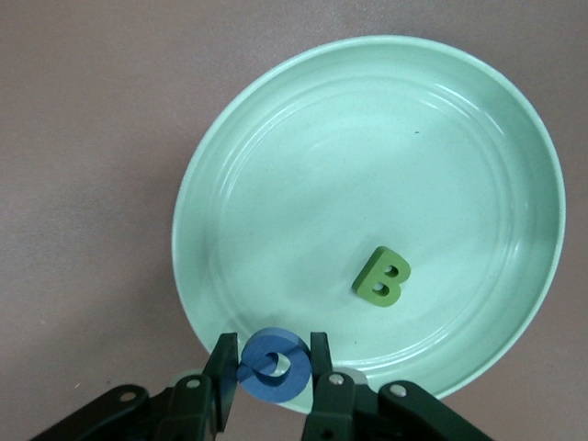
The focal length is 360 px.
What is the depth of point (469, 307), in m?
0.210
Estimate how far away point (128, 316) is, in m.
0.201
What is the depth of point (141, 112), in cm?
17.3
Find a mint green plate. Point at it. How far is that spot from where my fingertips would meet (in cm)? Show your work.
Where the fingertips would meet: at (272, 351), depth ≈ 16.4 cm
Mint green plate: at (395, 142), depth ≈ 18.4 cm
Forward = object depth − fingertip depth = 18.4 − 16.4 = 2.0 cm
Right of the fingertips ≈ 6.2 cm
Down from the fingertips ≈ -10.1 cm
Distance = √(forward² + right² + down²) = √(2.0² + 6.2² + (-10.1)²) = 12.0 cm
